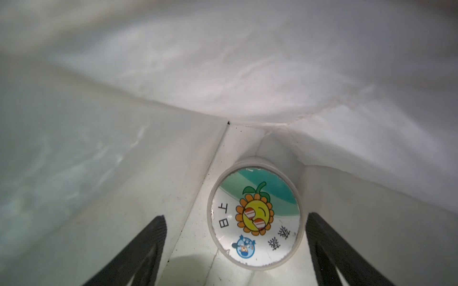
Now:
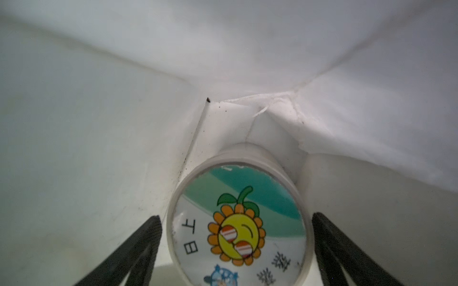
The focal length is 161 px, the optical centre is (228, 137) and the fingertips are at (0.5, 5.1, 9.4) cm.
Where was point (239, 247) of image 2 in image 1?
[256, 223]
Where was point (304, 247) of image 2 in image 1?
[298, 222]
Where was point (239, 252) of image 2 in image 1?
[256, 225]
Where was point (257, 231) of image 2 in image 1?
[268, 212]
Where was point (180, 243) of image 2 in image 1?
[216, 220]
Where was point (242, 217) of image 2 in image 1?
[259, 202]
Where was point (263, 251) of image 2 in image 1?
[272, 225]
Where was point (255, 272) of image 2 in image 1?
[266, 240]
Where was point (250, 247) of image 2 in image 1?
[264, 223]
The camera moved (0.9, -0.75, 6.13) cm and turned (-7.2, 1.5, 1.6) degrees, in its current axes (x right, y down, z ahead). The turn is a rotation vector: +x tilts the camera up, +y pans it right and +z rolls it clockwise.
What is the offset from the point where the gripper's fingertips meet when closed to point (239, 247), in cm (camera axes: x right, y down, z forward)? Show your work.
Match in image 1: (256, 223)
Lens distortion: small
With the camera's turn undone = (256, 223) rotated by (7.2, -1.5, -1.6) degrees = (252, 198)
Disparity in y = 198 − 247 = -49 px
Pixels from centre = 198 − 137 = 61 px
Depth = (focal length × move down − pixels from centre × move ahead) ÷ disparity = (161 × (-0.75) − 61 × 6.13) ÷ (-49) = (-120.75 − 373.93) ÷ (-49) = -494.68 ÷ (-49) = 10.1 cm
Right of the camera ≈ 0.7 cm
Down from the camera ≈ 6.5 cm
Offset = (right, down, depth) − fingertips = (0.7, 6.5, 10.1) − (0.5, 5.1, 9.4) = (0.2, 1.4, 0.7) cm
Between the fingers? maybe
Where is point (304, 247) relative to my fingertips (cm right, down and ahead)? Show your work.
Match in image 1: (298, 222)
Lens distortion: small
With the camera's turn undone = (298, 222) rotated by (7.2, -1.5, -1.6) degrees = (291, 195)
Disparity in y = 195 − 247 = -52 px
Pixels from centre = 195 − 137 = 58 px
Depth = (focal length × move down − pixels from centre × move ahead) ÷ disparity = (161 × (-0.75) − 58 × 6.13) ÷ (-52) = (-120.75 − 355.54) ÷ (-52) = -476.29 ÷ (-52) = 9.2 cm
Right of the camera ≈ 4.3 cm
Down from the camera ≈ 5.9 cm
Offset = (right, down, depth) − fingertips = (4.3, 5.9, 9.2) − (0.5, 5.1, 9.4) = (3.8, 0.8, -0.2) cm
Between the fingers? maybe
